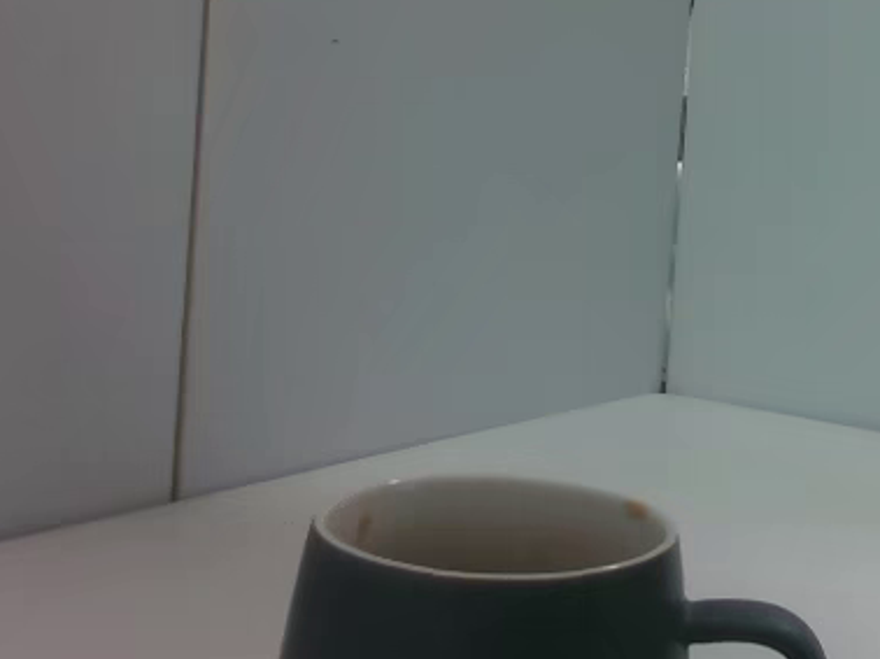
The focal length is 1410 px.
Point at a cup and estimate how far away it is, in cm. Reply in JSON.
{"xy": [497, 615], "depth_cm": 25.9}
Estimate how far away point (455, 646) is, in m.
0.258
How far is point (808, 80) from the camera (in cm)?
92.6
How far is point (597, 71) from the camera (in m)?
0.870
